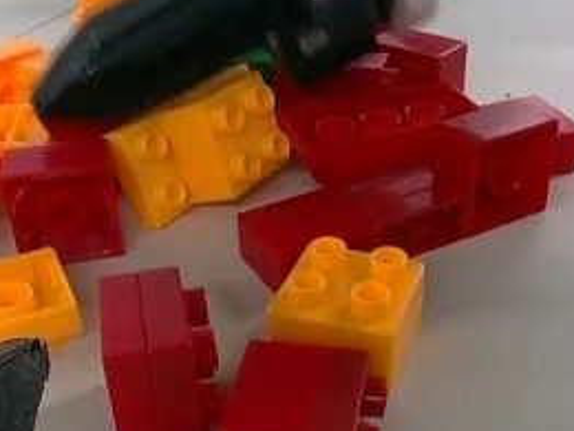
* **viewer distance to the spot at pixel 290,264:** 23.5 centimeters
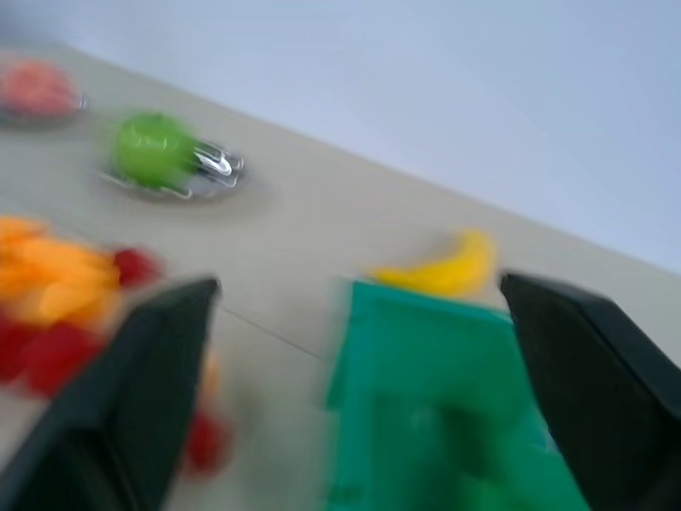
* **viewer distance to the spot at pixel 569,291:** 7.9 centimeters
